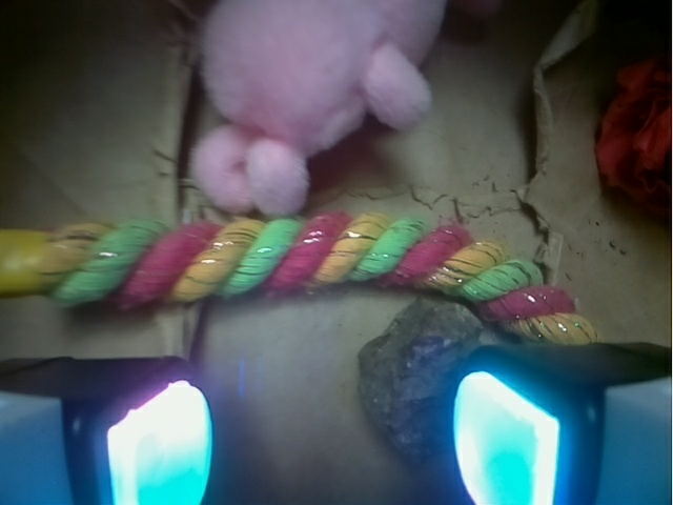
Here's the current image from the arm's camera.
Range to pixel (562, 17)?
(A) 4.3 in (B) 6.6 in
A
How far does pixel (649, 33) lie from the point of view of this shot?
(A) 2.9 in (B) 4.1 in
B
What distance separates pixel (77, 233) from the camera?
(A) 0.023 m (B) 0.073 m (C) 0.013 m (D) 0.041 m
B
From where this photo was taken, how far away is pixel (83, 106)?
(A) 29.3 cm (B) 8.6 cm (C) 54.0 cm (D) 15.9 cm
B
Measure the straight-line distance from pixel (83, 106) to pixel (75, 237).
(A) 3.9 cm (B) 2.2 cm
A
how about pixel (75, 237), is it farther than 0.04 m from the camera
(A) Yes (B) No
A
